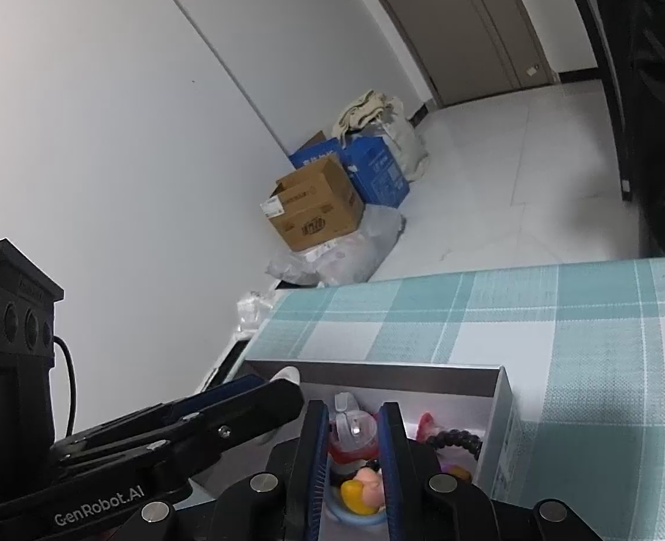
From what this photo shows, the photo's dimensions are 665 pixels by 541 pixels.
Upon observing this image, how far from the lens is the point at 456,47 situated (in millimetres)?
1909

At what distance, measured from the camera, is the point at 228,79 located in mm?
1171

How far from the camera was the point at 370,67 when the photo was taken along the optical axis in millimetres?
1864

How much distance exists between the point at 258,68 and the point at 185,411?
1.443m

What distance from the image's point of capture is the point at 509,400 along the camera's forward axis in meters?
0.134

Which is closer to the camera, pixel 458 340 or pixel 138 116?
pixel 458 340

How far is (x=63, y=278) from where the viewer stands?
0.759m

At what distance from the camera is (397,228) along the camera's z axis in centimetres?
120.7

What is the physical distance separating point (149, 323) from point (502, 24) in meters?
2.350

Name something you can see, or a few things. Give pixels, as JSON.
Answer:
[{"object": "small red-and-clear trinket", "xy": [353, 431]}]

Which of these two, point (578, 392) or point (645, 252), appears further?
point (645, 252)

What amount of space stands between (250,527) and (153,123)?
117.5 centimetres

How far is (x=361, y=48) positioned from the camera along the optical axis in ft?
5.958

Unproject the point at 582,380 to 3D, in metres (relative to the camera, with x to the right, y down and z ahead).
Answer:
(0.140, 0.057, 0.159)

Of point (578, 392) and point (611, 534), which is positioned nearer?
point (611, 534)

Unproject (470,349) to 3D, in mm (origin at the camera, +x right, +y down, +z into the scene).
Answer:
(93, 52, 226)

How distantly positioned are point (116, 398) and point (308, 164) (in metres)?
0.957

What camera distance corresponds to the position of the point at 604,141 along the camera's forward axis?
102.9cm
